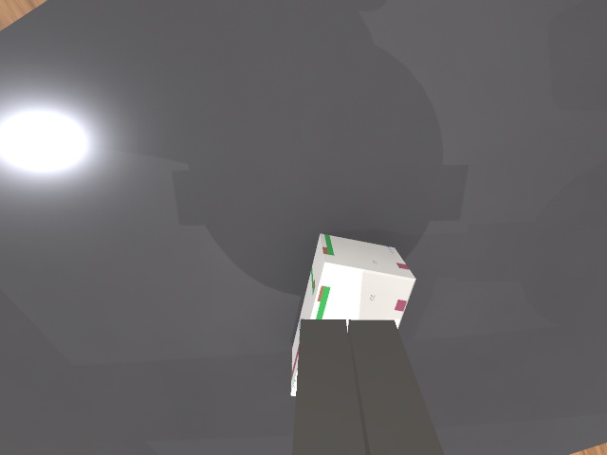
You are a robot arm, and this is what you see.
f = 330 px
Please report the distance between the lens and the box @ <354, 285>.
4.9 in
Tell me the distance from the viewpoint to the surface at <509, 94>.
5.2 in
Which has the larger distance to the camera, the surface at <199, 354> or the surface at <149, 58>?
The surface at <199, 354>
